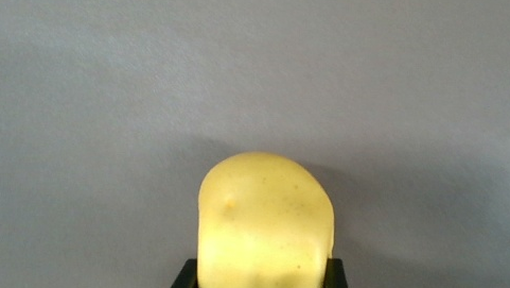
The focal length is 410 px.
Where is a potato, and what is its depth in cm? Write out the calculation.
Location: (266, 224)
Edges: (196, 271), (324, 275)
Apparent size = sqrt((324 - 196)^2 + (275 - 271)^2) = 128 px
True size: about 4.3 cm
Distance = focal length * true size / apparent size = 410 * 4.3 / 128 = 13.8 cm
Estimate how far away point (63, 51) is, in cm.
19.2
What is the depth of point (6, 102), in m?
0.192
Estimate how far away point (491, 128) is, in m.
0.183
